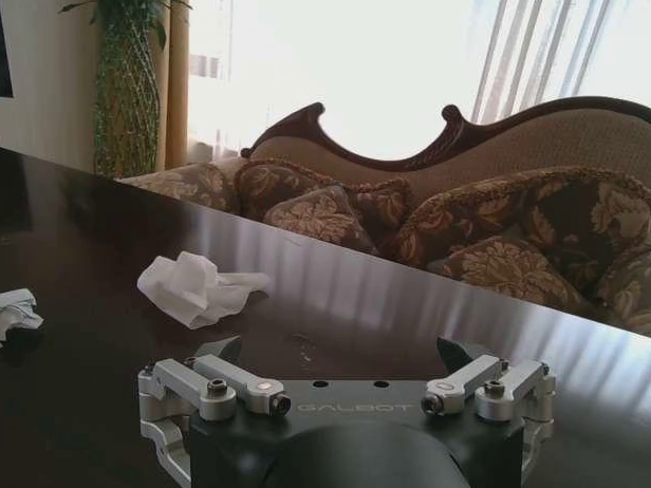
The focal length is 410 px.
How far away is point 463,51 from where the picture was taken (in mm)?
1996

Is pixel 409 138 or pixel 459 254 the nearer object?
pixel 459 254

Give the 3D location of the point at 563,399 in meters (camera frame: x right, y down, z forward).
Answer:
(0.189, 0.124, 0.325)

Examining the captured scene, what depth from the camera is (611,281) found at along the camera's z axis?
1.202 m

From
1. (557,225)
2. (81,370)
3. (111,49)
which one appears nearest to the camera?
(81,370)

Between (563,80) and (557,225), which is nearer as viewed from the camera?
(557,225)

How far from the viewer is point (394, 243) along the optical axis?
149.0 centimetres

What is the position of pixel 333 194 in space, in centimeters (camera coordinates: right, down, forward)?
(2.9, -18.1, 152.2)

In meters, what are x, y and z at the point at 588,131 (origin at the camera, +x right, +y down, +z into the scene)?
(0.876, -0.376, 1.381)

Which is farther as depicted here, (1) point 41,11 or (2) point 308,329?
(1) point 41,11

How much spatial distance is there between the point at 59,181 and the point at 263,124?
196.2 cm

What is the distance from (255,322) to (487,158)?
54.47 inches

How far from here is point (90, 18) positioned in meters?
2.460

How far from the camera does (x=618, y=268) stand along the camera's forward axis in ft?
3.924

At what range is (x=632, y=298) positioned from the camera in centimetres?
107.3

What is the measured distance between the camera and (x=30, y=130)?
2.342m

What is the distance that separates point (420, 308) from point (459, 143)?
4.326 ft

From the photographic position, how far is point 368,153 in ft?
7.507

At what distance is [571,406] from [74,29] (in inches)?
118.39

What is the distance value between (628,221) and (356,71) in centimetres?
149.2

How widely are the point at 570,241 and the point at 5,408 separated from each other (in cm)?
138.0

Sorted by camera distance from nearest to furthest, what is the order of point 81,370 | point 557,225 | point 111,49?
point 81,370, point 557,225, point 111,49

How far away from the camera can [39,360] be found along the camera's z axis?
27.6 cm
